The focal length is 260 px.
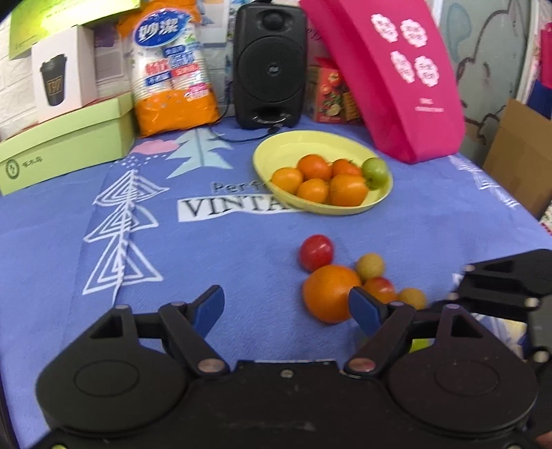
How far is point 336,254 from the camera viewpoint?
0.230m

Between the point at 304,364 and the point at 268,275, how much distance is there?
145mm

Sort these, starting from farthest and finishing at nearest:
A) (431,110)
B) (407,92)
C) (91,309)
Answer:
(431,110) > (407,92) > (91,309)

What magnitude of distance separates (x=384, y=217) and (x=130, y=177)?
320mm

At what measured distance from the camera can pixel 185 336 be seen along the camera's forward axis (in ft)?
0.238

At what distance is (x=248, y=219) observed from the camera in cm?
25.1

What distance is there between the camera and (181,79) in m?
0.354

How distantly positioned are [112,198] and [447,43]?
0.942 metres

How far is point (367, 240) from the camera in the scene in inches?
9.73

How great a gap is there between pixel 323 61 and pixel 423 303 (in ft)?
1.467

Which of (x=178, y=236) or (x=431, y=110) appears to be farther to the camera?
(x=431, y=110)

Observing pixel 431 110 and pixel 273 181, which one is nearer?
pixel 273 181

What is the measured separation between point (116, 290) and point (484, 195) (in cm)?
53.2

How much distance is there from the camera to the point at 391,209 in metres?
0.292

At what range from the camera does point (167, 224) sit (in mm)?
233

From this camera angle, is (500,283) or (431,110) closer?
(500,283)

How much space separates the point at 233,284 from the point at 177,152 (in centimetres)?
24.5

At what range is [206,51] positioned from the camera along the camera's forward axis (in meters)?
0.404

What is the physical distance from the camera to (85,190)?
261 millimetres

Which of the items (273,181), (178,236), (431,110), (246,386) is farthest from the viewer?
(431,110)

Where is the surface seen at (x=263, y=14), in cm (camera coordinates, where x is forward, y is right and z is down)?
(30.3, -3.2, -33.7)

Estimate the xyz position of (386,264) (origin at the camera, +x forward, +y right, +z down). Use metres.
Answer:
(0.225, 0.095, 0.034)

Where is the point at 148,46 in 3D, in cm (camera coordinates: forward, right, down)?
(29.9, -22.2, -29.5)
